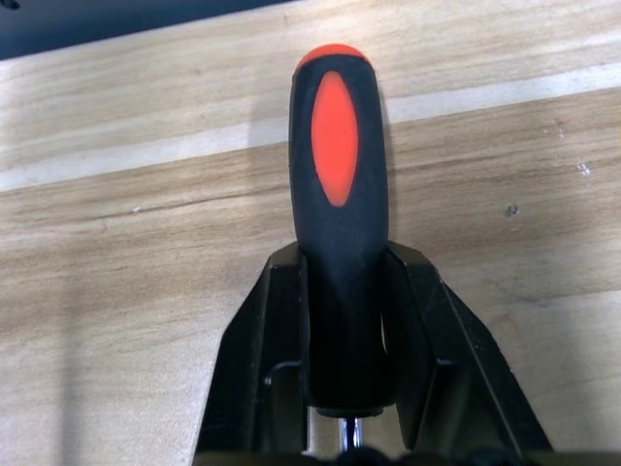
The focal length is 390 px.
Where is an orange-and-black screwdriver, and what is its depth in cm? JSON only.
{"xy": [340, 233], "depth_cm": 9.0}
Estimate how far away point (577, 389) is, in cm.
10.2
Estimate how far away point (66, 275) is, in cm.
12.8
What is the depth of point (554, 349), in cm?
10.5
